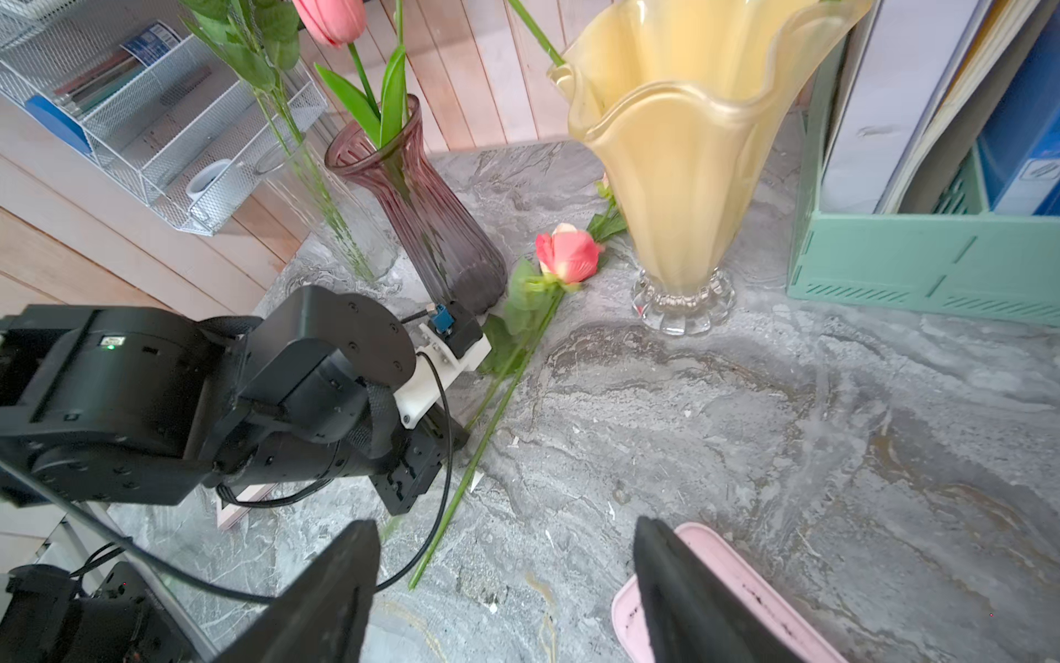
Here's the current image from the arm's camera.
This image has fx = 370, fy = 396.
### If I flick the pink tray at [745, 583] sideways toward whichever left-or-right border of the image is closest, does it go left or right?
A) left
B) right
B) right

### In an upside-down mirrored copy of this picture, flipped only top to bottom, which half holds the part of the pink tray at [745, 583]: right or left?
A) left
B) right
B) right

